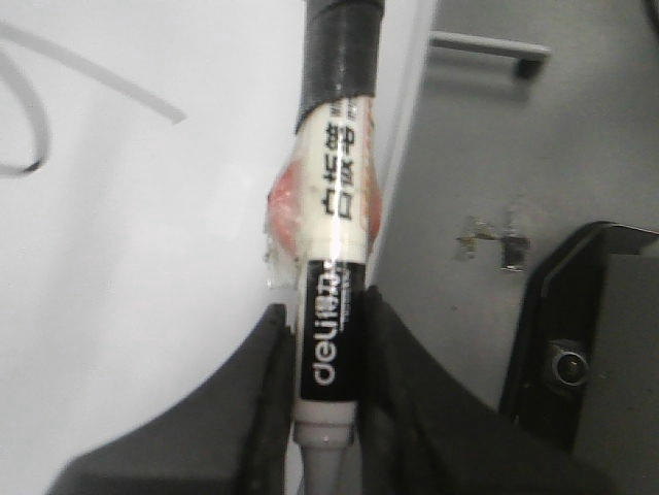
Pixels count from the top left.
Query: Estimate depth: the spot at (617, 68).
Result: 108.1 cm
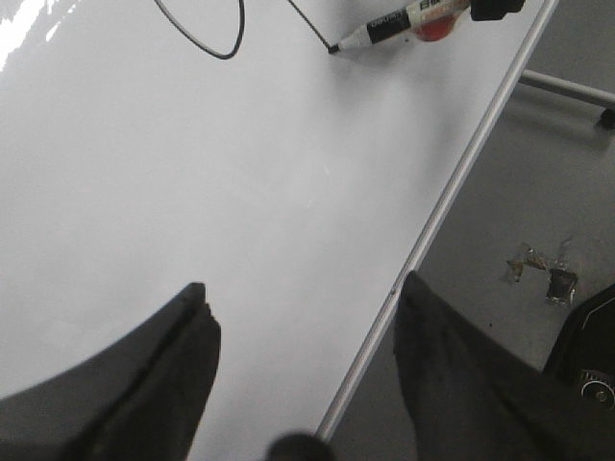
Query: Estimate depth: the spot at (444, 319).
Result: 9.8 cm
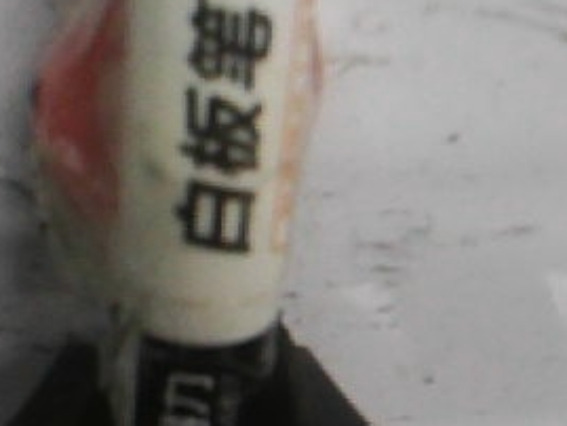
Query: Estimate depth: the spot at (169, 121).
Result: 8.7 cm
